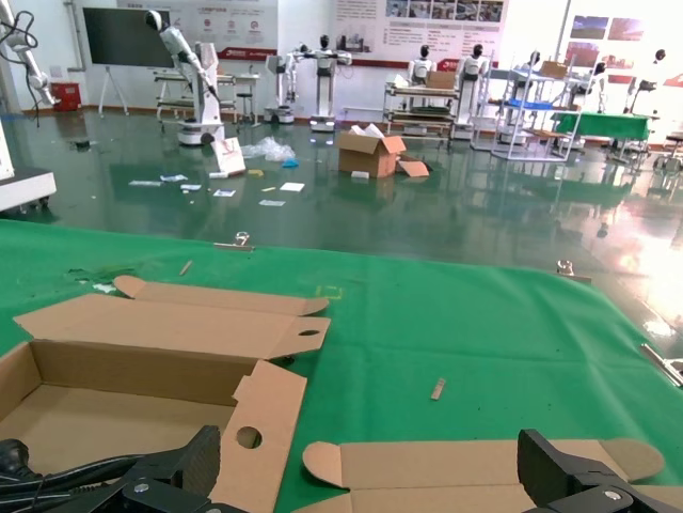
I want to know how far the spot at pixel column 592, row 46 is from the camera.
495 centimeters
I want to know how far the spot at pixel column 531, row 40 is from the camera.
511 centimeters
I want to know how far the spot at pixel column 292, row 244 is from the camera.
271 centimeters
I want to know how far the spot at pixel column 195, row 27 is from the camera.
540 centimeters
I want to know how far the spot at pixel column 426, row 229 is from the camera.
303 centimeters
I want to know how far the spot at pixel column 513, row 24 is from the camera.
510 centimeters
